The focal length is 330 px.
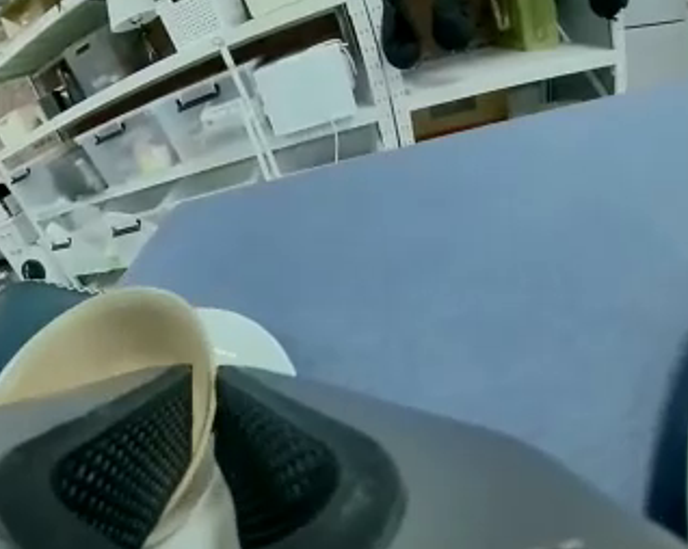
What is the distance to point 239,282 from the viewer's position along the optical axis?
23.0 centimetres

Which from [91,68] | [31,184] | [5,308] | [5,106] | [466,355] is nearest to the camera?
[466,355]

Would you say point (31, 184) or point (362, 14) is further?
point (31, 184)

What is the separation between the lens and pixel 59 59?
114.3cm

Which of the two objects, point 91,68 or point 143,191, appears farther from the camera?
point 143,191

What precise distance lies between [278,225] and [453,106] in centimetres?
161.0

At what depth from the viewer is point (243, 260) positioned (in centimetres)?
24.8

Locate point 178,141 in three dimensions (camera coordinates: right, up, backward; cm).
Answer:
(-59.2, 49.0, -103.2)

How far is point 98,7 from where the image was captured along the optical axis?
0.789 m

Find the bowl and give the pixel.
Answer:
(102, 353)

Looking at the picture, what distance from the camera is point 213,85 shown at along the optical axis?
0.891m

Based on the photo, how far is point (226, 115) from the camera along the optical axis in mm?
996

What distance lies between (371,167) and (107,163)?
4.355ft

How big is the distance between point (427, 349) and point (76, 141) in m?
1.503

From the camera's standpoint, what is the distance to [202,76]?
1375 millimetres

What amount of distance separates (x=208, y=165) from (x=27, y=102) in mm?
1731

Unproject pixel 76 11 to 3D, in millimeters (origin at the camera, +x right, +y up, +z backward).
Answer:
(-961, 1023, -704)

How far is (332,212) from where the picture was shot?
0.896ft
